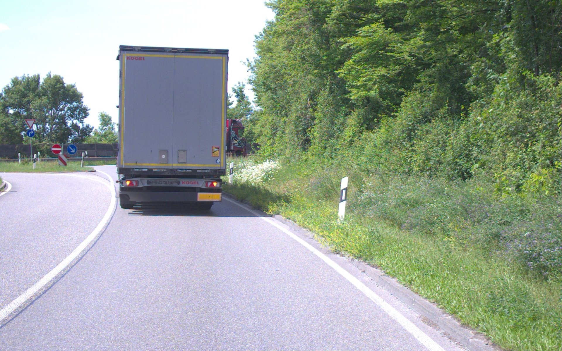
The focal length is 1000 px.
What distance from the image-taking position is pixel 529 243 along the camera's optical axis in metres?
12.3

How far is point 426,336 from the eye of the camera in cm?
850

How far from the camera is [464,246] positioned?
1516 cm

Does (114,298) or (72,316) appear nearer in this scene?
(72,316)

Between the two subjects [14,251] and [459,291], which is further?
[14,251]

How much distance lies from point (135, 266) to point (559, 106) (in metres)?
8.15

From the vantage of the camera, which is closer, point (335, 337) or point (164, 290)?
point (335, 337)

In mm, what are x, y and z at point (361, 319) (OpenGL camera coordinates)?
(769, -1376, -9415)

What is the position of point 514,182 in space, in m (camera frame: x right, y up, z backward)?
(4.18, -0.20, -17.84)

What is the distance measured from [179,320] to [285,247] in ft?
24.7

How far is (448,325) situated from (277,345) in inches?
61.4

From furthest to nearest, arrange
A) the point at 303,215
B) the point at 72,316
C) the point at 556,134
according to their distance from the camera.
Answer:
the point at 303,215, the point at 556,134, the point at 72,316

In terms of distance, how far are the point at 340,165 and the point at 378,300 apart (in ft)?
86.2

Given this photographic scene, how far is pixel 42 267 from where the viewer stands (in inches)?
519

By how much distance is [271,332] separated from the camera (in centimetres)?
859

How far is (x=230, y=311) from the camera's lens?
32.0 feet

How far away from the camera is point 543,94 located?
62.7 ft

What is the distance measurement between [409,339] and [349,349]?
28.1 inches

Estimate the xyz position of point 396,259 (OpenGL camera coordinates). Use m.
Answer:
(1.56, -1.15, -13.35)

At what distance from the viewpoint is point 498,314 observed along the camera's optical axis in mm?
8418

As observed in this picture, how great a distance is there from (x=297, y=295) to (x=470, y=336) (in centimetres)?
324

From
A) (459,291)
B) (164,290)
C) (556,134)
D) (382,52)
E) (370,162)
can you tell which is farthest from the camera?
(382,52)

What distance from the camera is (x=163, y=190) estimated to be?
79.2 feet
